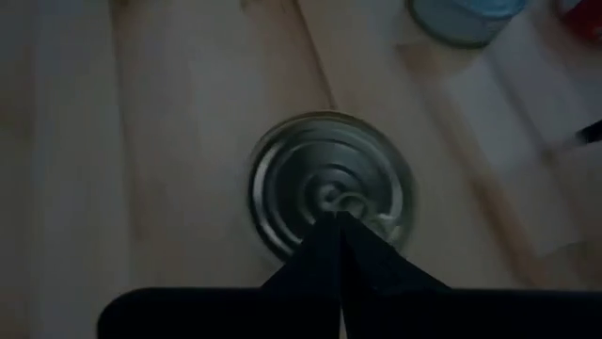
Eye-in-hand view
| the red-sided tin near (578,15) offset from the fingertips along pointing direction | 20.3 cm |
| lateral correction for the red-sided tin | right |
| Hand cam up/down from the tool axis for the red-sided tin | up |
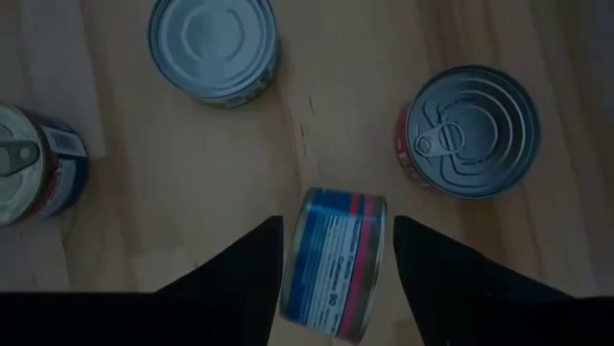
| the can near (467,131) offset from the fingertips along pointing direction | 10.2 cm |
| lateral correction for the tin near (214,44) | left |
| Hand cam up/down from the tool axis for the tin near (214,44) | up |
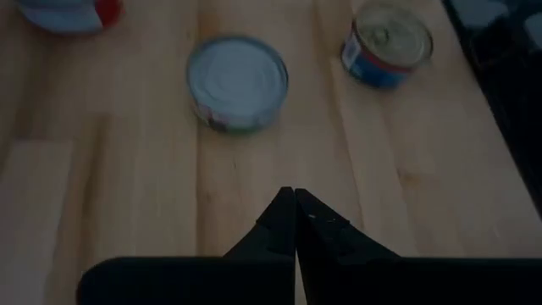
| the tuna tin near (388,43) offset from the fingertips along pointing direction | 19.4 cm |
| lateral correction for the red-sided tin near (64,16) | left |
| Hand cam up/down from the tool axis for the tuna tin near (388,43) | up |
